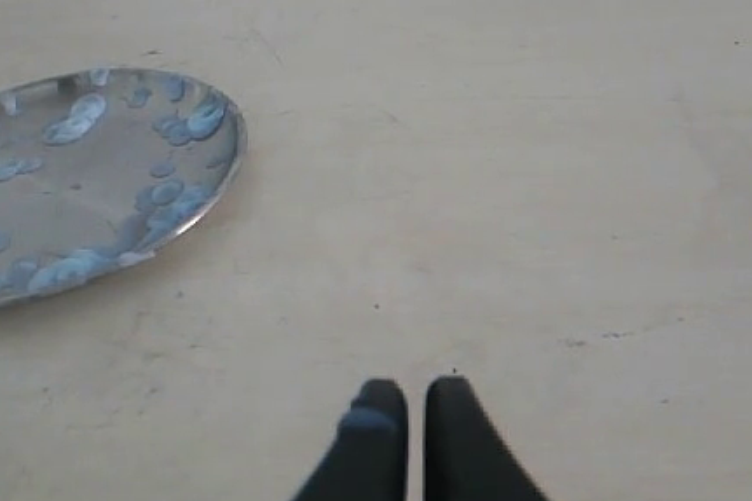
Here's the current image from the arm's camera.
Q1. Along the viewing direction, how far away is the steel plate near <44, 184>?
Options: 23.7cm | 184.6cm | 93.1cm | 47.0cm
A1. 47.0cm

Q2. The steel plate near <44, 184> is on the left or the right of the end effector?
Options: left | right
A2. left

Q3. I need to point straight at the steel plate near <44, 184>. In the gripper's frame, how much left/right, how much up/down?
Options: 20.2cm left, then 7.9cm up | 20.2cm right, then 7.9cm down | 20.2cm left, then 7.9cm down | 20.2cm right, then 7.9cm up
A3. 20.2cm left, then 7.9cm down

